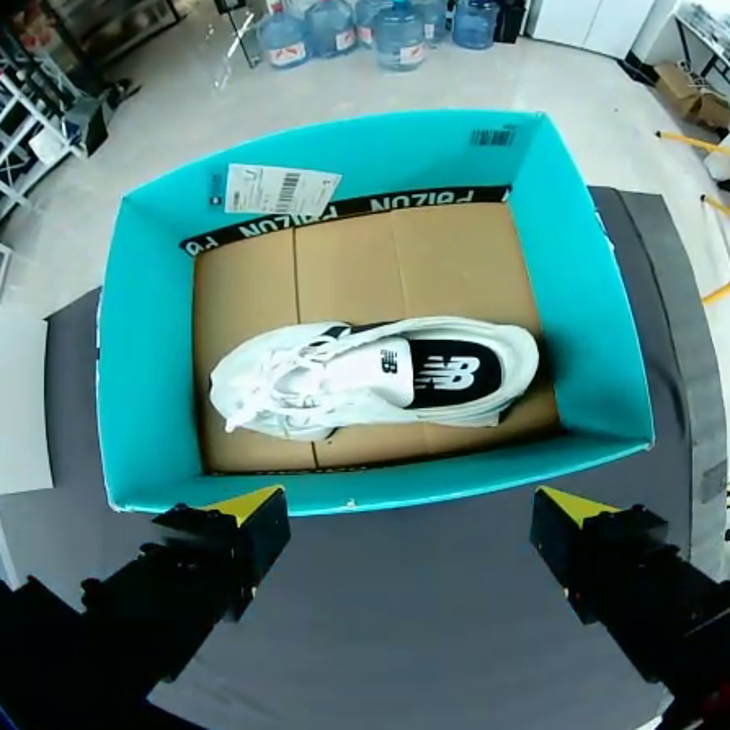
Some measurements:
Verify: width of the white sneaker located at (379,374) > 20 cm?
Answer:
No.
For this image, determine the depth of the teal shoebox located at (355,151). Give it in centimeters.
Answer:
25.6 cm, roughly.
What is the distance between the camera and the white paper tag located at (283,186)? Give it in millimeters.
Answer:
It's about 282 mm away.
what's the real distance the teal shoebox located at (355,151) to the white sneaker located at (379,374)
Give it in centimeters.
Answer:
~19.7 cm
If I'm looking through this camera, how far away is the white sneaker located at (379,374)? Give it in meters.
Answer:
The depth is 0.248 m.
